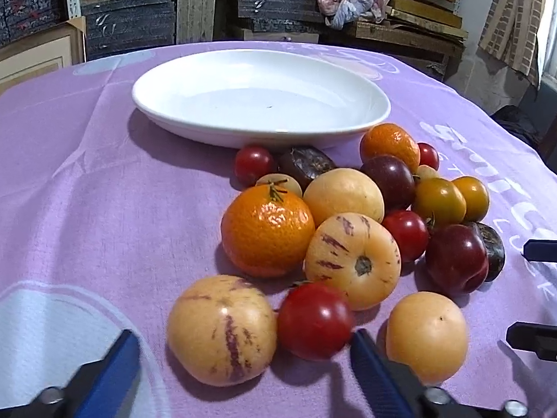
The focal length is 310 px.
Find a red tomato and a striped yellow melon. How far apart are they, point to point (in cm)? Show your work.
Red tomato: pixel (315, 320), depth: about 10.8 cm
Striped yellow melon: pixel (222, 329), depth: about 10.5 cm
Offset across the image: about 3.3 cm
Depth offset = 10.8 - 10.5 = 0.3 cm
Straight-line distance = sqrt(offset across the image^2 + depth offset^2) = sqrt(3.3^2 + 0.3^2) = 3.3 cm
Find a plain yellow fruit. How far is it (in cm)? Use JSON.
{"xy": [427, 338], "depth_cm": 10.7}
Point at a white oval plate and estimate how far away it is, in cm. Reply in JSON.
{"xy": [262, 110], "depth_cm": 28.0}
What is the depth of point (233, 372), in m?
0.106
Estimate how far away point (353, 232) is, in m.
0.128
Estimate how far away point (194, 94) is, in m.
0.306
